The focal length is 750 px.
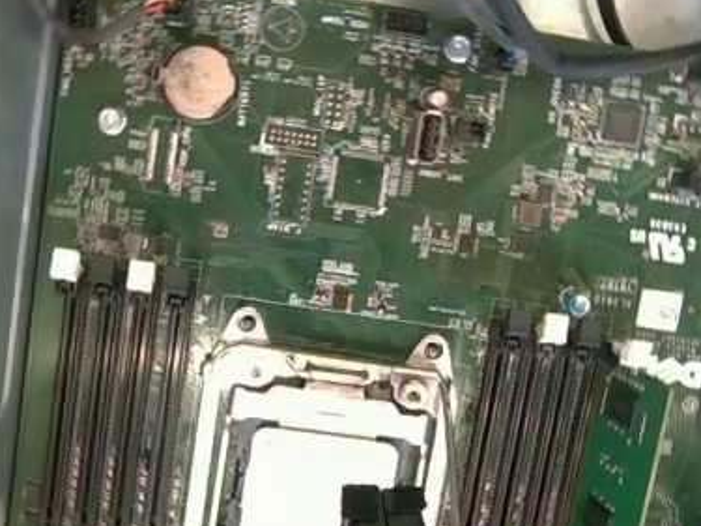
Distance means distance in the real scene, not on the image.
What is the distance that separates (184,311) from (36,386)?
5.0cm

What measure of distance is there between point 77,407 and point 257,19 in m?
0.12

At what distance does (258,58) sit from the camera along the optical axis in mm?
209

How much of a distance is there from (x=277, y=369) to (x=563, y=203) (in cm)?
9.7

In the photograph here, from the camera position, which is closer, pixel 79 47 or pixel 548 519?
pixel 79 47

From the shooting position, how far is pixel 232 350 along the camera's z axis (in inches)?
8.53

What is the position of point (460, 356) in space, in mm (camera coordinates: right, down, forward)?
(33, 28, 225)

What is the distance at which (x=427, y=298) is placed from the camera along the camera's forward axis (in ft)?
0.73

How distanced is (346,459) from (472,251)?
7.1 cm

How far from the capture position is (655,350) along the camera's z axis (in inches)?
8.96

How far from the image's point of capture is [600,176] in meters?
0.22

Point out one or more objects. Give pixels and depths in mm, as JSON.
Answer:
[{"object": "cpu", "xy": [292, 485], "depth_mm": 219}]

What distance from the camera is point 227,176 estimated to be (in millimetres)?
213

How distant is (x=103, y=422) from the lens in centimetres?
21.9

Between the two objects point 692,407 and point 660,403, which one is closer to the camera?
point 660,403

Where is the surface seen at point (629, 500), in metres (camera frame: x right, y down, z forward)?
(0.075, 0.064, 0.203)

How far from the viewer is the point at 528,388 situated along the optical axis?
0.733ft

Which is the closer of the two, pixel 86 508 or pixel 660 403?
pixel 660 403
